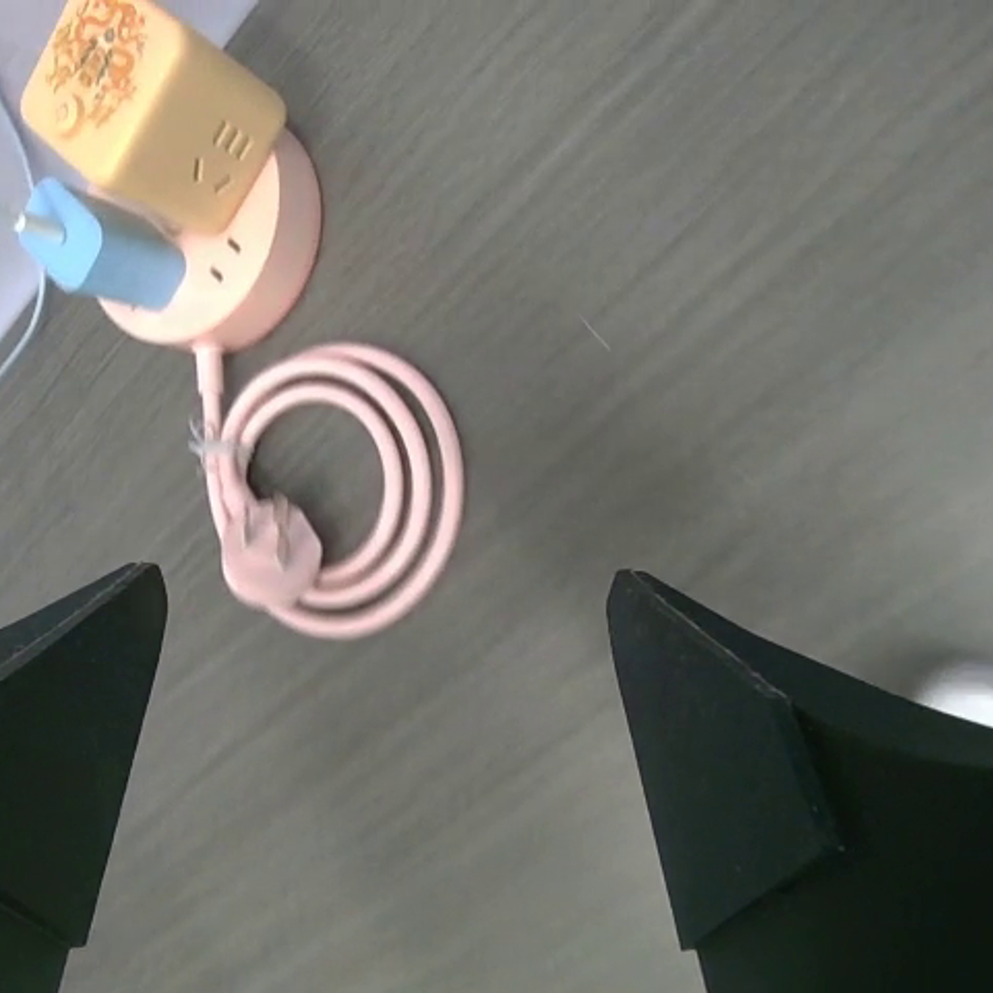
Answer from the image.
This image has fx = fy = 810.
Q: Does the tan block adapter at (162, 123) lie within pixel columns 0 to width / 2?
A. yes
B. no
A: A
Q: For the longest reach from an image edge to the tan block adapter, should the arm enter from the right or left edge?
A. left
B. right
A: B
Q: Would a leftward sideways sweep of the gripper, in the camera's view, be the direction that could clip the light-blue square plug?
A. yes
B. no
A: A
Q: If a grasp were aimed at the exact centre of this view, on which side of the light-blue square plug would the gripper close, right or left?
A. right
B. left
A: A
